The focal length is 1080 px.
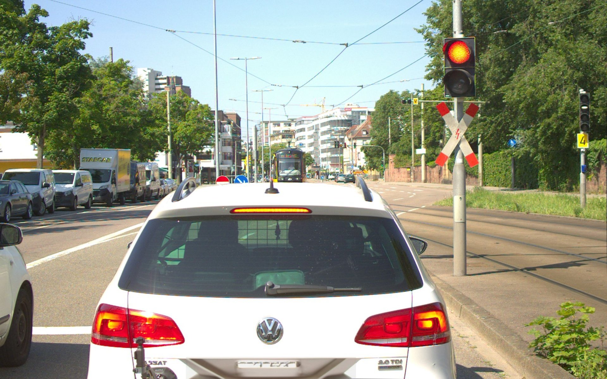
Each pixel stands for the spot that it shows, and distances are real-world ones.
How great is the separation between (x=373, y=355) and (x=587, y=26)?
51.6m

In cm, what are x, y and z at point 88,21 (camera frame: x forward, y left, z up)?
(5634, 1108, 849)

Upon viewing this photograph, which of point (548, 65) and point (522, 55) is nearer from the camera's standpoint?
point (548, 65)

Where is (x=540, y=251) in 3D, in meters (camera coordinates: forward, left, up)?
(17.82, -3.93, -1.08)

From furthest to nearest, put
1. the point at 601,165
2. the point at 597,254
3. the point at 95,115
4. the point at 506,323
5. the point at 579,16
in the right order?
the point at 95,115
the point at 579,16
the point at 601,165
the point at 597,254
the point at 506,323

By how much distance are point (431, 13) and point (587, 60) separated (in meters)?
11.1

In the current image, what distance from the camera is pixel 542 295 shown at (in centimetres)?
1180

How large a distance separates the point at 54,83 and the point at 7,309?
160 feet

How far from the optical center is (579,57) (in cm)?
5108

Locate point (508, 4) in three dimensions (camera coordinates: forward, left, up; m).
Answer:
(55.29, -10.55, 9.21)

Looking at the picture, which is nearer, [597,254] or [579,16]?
[597,254]

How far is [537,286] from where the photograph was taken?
12650 millimetres

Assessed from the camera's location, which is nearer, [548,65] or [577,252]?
[577,252]

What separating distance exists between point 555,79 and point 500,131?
770cm

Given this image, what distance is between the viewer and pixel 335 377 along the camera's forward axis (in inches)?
173

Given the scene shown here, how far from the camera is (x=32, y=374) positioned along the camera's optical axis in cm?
814

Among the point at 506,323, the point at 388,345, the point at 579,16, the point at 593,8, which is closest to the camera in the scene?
the point at 388,345

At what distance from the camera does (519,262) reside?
52.2ft

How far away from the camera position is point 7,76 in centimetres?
4582

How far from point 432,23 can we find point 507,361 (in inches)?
2175

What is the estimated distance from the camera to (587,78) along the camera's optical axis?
51.1 m

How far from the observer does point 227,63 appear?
48869mm

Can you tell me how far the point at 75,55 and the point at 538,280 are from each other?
46.5 meters
